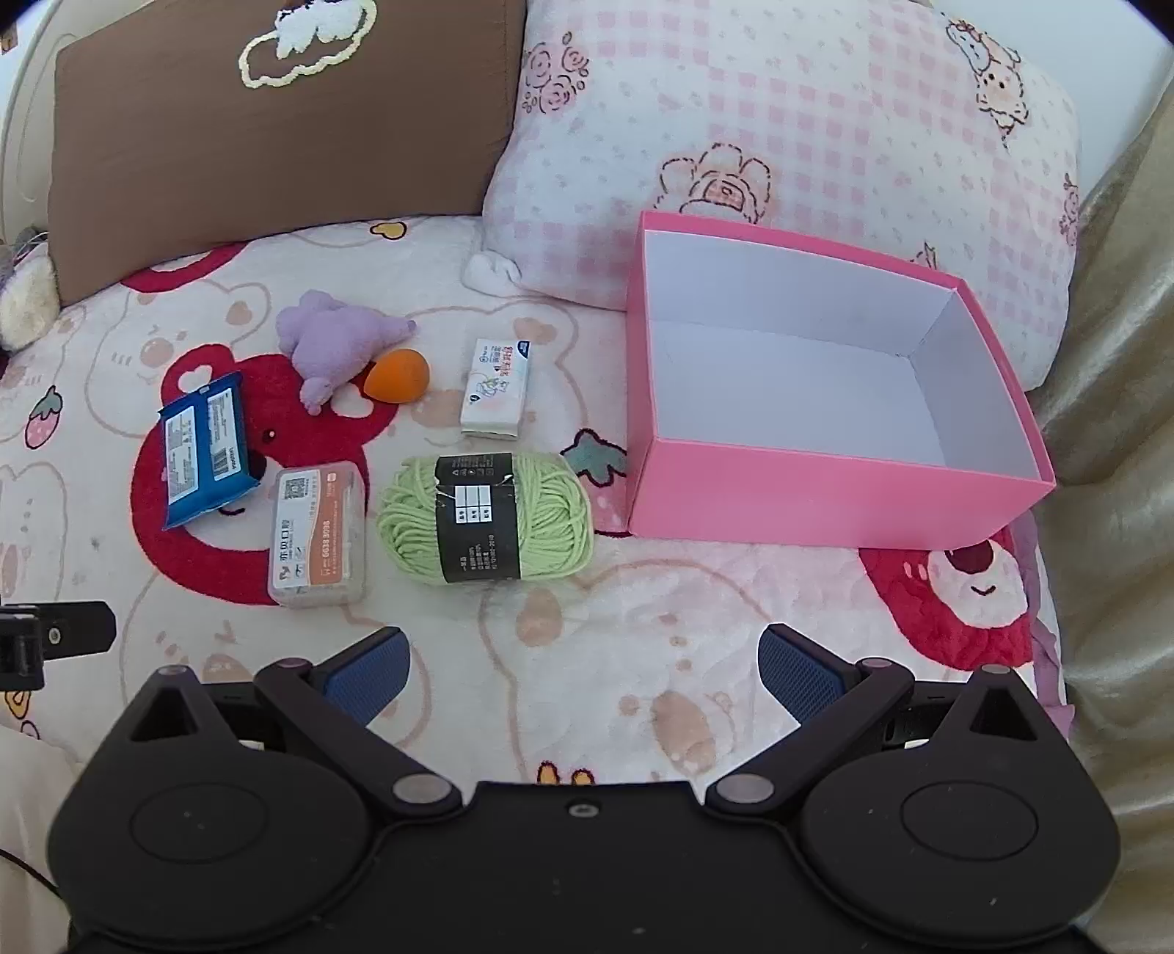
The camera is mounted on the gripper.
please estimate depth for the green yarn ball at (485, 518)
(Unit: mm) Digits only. 282
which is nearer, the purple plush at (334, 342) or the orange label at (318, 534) orange label
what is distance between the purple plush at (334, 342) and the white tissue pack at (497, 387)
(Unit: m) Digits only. 0.133
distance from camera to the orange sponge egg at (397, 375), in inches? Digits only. 14.7
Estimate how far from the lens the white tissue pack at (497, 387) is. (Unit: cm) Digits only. 38.3
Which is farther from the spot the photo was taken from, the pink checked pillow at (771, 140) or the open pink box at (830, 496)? pink checked pillow
